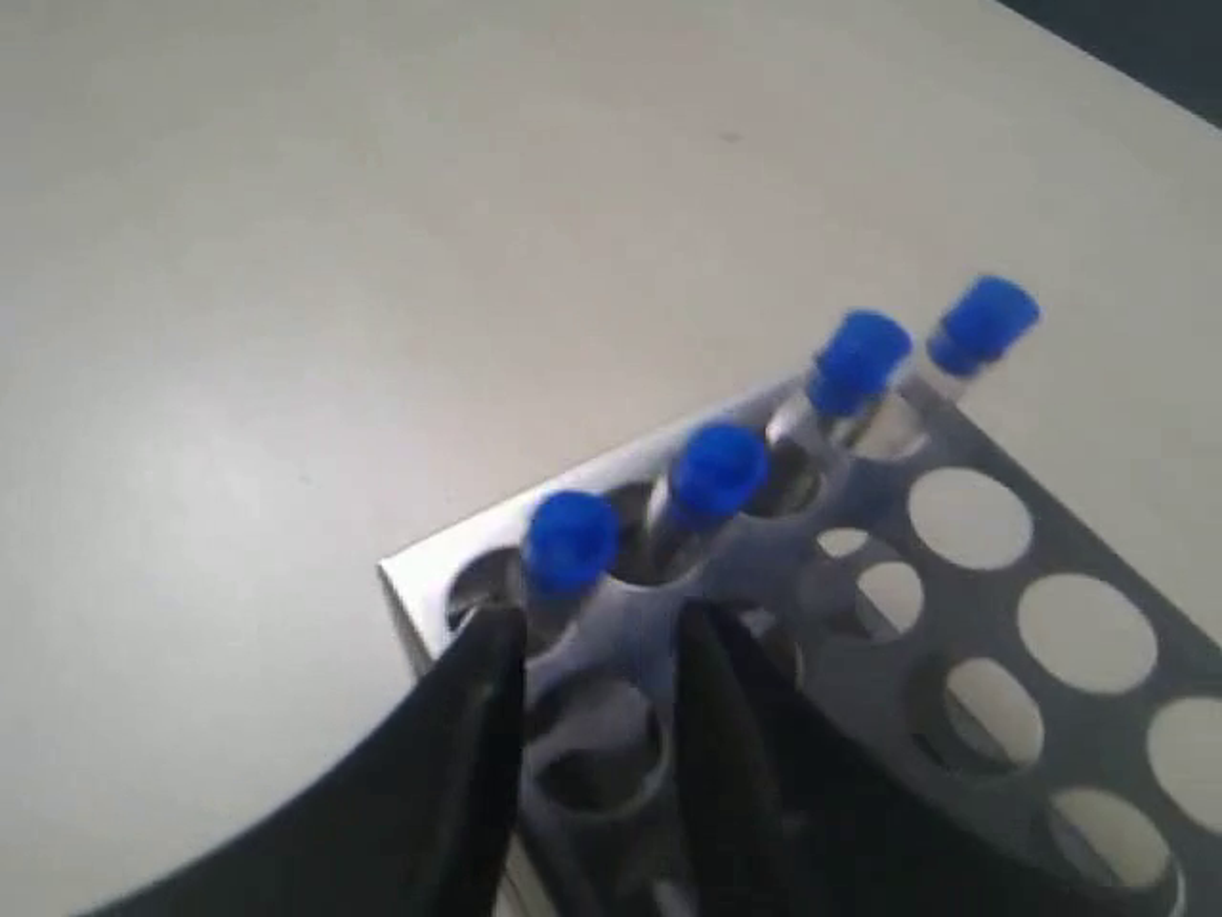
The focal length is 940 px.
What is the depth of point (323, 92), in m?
0.406
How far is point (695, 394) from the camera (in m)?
0.300
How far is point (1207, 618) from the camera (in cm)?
25.5
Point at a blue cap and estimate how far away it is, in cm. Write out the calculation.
Position in the image: (995, 314)
Opposite edges: (956, 304), (1005, 352)
Apparent size = √((1005 - 956)² + (352 - 304)²) = 69 px
Physical size ≈ 1.1 cm
Distance from the camera = focal length · physical size / apparent size = 940 · 1.1 / 69 = 15.0 cm
